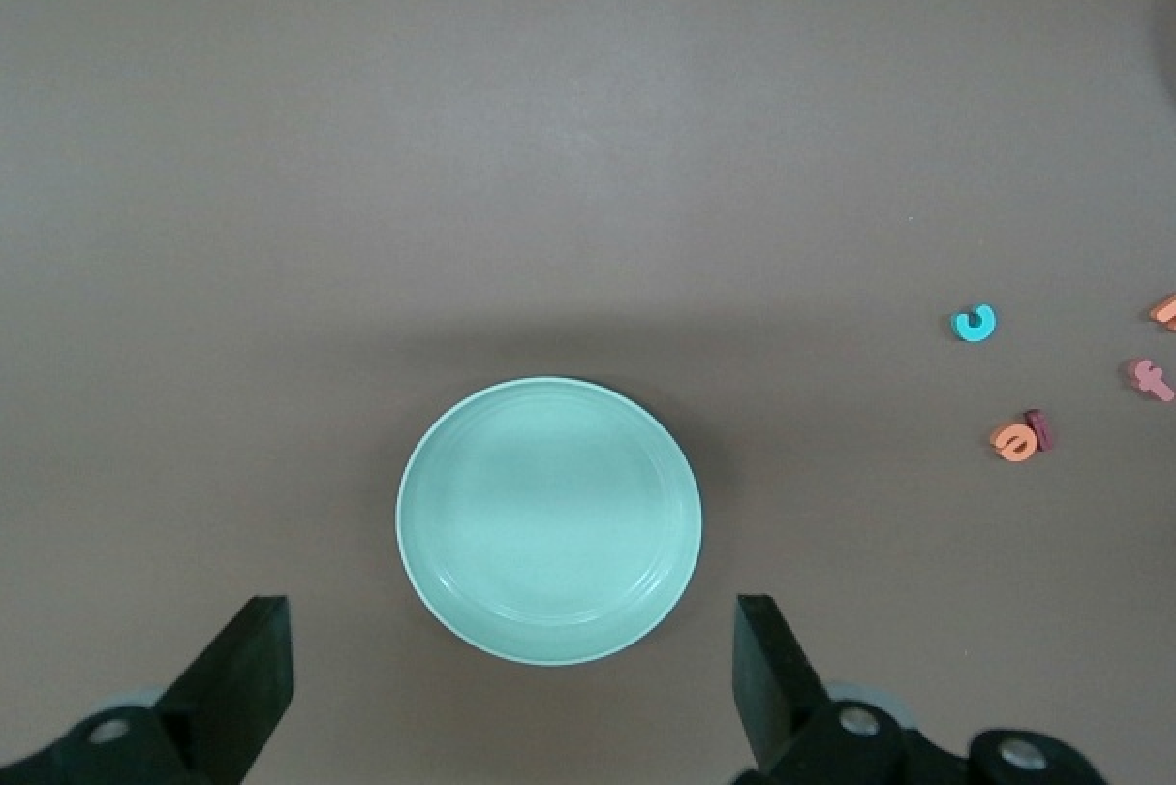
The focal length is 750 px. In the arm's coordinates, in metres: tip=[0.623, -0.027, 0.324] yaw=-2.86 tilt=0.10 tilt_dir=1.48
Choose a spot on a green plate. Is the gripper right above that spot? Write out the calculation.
Green plate: pixel (549, 512)
Going straight down, the gripper lands at: (564, 332)
Gap right in the picture ≈ -0.012 m
Gap up in the picture ≈ -0.121 m
Picture right, in the arm's axes = (cos(yaw), sin(yaw)) = (cos(-2.86), sin(-2.86)) = (-0.961, -0.278)
Picture up, in the arm's axes = (-sin(yaw), cos(yaw)) = (0.278, -0.961)
Move = gap right × picture right + gap up × picture up = -0.012 × (-0.961, -0.278) + (-0.121) × (0.278, -0.961) = (-0.022, 0.120) m
Target = tip + move = (0.623, -0.027) + (-0.022, 0.120) = (0.601, 0.093) m
Distance to move = √((-0.022)² + 0.120²) = 0.122 m
Lined up (within 0.02 m)? 0.122 ≥ 0.02, so no
